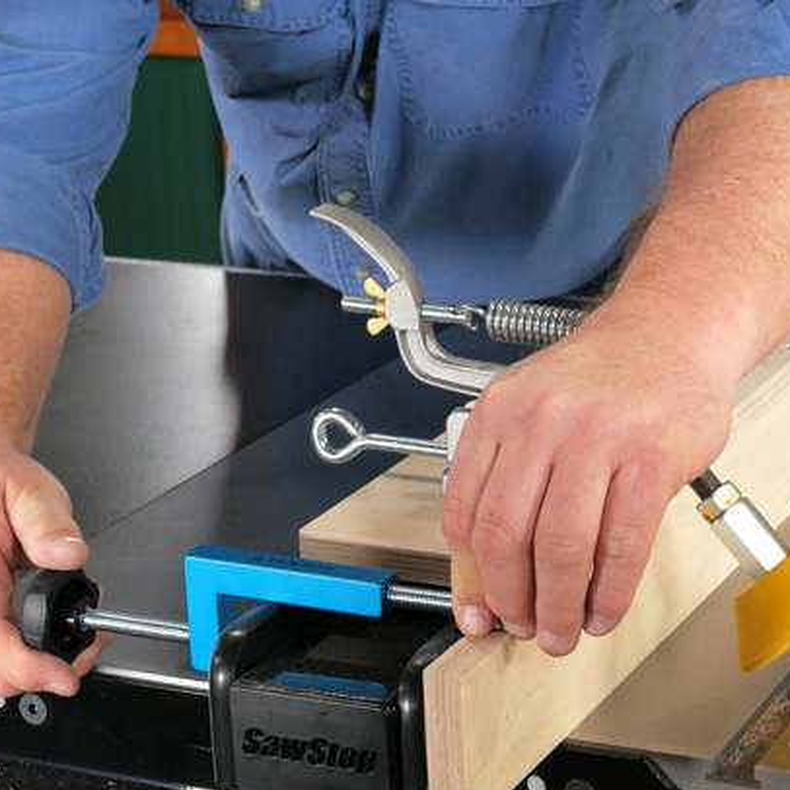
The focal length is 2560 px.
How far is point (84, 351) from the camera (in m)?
1.843
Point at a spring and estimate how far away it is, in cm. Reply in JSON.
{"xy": [530, 323], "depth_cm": 135.3}
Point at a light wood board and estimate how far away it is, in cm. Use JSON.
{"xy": [687, 561], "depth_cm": 134.9}
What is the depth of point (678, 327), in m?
1.242
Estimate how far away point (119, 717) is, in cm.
130.7
